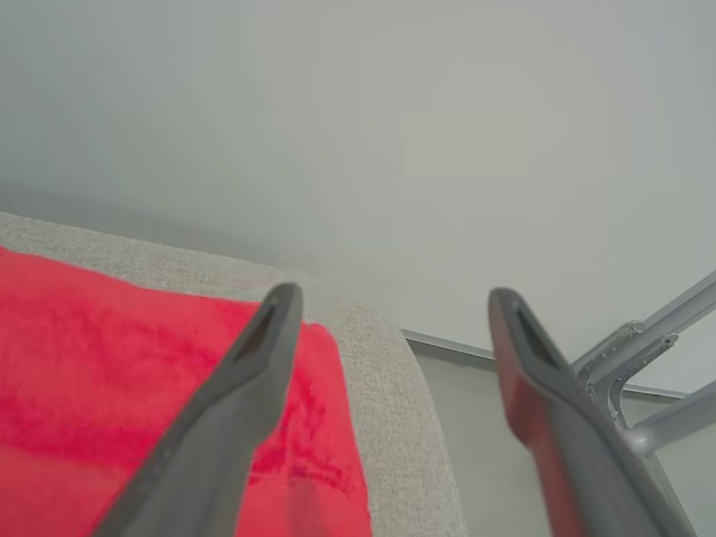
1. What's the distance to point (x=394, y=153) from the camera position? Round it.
Looks like 54 centimetres.
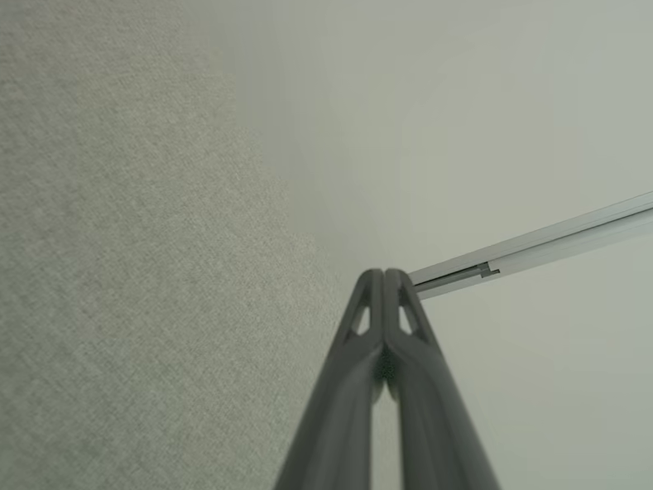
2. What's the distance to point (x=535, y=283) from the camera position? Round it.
Looks like 62 centimetres.
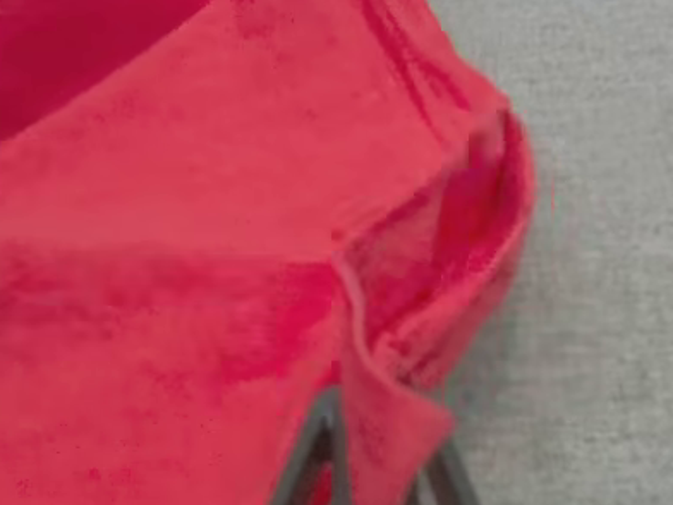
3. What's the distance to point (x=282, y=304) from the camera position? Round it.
Looks like 14 centimetres.
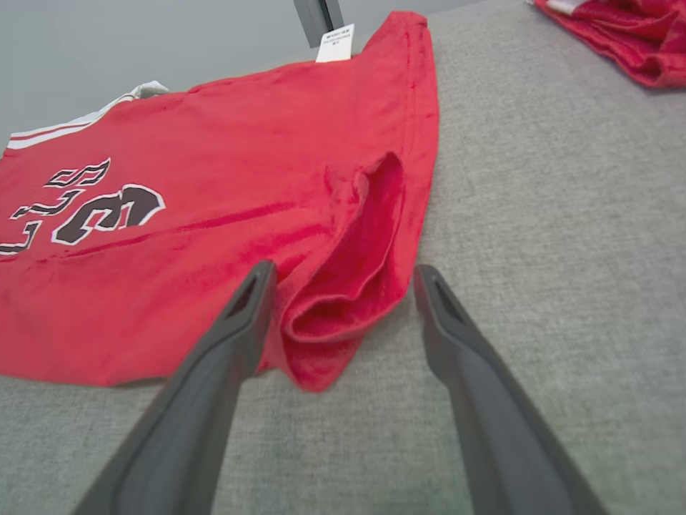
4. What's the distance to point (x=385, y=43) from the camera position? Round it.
Looks like 22 centimetres.
